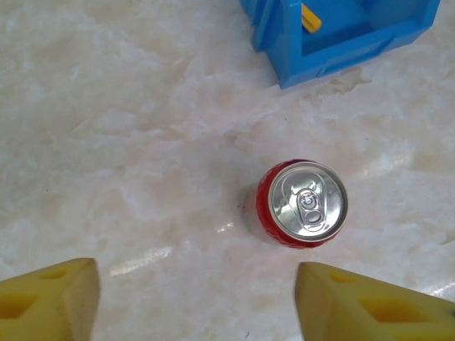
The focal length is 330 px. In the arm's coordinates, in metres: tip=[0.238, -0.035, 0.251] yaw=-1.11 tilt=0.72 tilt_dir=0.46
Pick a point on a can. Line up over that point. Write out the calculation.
Can: at (296, 208)
Spot straight below the gripper: (196, 255)
Offset right in the image ≈ 0.068 m
Offset up in the image ≈ 0.033 m
Image right, in the arm's axes = (cos(yaw), sin(yaw)) = (cos(-1.11), sin(-1.11)) = (0.445, -0.896)
Image up, in the arm's axes = (-sin(yaw), cos(yaw)) = (0.896, 0.445)
Move = offset right × image right + offset up × image up = 0.068 × (0.445, -0.896) + 0.033 × (0.896, 0.445) = (0.060, -0.046) m
Goal = tip + move = (0.238, -0.035) + (0.060, -0.046) = (0.298, -0.081) m
Distance to move = √(0.060² + (-0.046)²) = 0.076 m
Lined up to begin with (within 0.02 m)? 0.076 ≥ 0.02, so no
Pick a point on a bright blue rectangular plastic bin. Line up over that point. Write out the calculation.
Bright blue rectangular plastic bin: at (374, 0)
Spot straight below the gripper: (196, 255)
Offset right in the image ≈ 0.197 m
Offset up in the image ≈ 0.271 m
Image right, in the arm's axes = (cos(yaw), sin(yaw)) = (cos(-1.11), sin(-1.11)) = (0.445, -0.896)
Image up, in the arm's axes = (-sin(yaw), cos(yaw)) = (0.896, 0.445)
Move = offset right × image right + offset up × image up = 0.197 × (0.445, -0.896) + 0.271 × (0.896, 0.445) = (0.330, -0.056) m
Goal = tip + move = (0.238, -0.035) + (0.330, -0.056) = (0.568, -0.091) m
Distance to move = √(0.330² + (-0.056)²) = 0.335 m
Lined up to begin with (within 0.02 m)? 0.335 ≥ 0.02, so no
